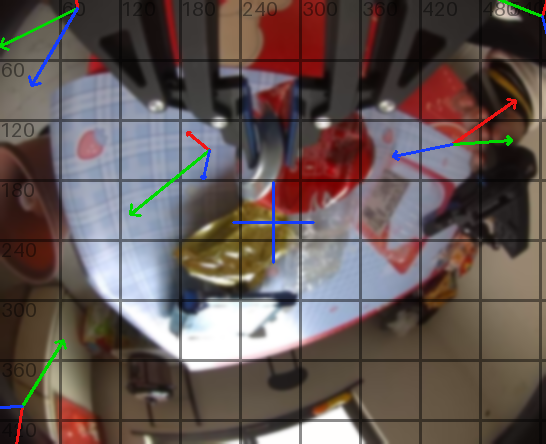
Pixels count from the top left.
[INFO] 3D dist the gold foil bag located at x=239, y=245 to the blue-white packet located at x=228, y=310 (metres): 0.10
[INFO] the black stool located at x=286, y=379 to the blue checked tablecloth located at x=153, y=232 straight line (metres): 1.13
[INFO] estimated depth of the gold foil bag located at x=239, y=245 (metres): 0.23
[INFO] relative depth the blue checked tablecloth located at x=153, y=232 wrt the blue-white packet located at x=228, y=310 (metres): -0.05
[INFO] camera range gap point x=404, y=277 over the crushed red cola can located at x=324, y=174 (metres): 0.46
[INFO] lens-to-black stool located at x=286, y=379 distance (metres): 0.90
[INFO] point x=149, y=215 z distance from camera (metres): 0.19
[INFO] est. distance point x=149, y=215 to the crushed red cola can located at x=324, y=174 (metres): 0.18
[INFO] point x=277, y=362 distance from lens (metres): 1.13
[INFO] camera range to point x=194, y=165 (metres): 0.19
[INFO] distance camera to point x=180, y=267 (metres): 0.25
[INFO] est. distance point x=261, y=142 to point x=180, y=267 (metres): 0.21
